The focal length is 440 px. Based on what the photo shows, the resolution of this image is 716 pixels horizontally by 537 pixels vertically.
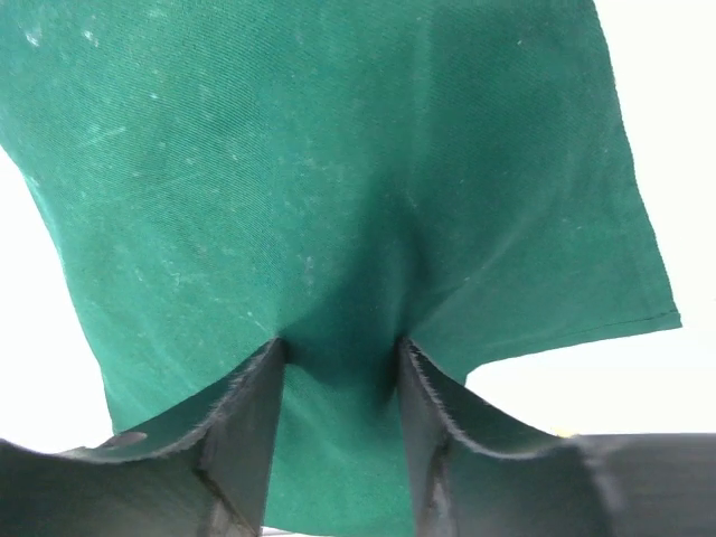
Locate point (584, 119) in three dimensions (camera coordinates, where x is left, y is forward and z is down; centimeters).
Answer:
(-6.0, 11.8, -4.2)

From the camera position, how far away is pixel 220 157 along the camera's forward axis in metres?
0.12

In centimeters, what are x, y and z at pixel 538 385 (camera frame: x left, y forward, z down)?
(-7.9, 19.8, 5.2)

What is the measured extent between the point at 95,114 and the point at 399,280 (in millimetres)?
101

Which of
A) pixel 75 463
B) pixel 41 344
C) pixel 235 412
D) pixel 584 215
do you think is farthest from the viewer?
pixel 41 344

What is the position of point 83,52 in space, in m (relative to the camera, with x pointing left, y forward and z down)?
(0.076, 0.117, -0.060)

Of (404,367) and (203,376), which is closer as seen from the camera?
(404,367)

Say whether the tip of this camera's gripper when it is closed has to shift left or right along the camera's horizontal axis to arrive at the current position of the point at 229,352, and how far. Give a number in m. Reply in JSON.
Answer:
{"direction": "left", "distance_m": 0.043}

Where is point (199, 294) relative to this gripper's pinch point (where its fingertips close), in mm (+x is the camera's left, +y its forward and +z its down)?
(50, 5, -16)

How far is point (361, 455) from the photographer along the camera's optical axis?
0.17 m

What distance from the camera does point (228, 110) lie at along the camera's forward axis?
0.11 meters

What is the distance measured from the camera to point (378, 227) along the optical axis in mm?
122

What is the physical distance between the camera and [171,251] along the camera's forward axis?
14.5 cm

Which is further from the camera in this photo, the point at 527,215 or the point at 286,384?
the point at 286,384

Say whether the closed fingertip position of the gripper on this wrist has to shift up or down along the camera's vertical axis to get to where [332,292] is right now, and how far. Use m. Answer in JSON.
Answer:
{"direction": "up", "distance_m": 0.018}

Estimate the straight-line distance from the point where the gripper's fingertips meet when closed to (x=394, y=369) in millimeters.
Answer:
20

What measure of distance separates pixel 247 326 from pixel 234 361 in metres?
0.02

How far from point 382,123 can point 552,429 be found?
17.5 cm

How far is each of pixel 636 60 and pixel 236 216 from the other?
0.411 feet

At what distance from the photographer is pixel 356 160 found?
113 mm

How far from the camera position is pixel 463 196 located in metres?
0.12

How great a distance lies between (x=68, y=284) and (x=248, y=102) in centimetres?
11.7

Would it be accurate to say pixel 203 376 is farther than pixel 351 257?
Yes

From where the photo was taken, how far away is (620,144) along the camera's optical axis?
0.424 feet

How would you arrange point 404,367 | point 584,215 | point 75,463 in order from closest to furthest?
point 75,463, point 404,367, point 584,215

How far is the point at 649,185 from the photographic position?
140mm
